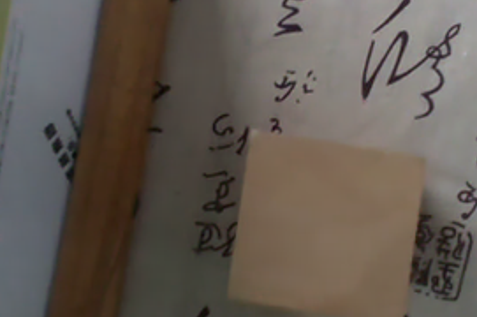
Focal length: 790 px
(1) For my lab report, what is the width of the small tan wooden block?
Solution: I'd put it at 63 mm.
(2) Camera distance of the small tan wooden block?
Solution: Maybe 281 mm.
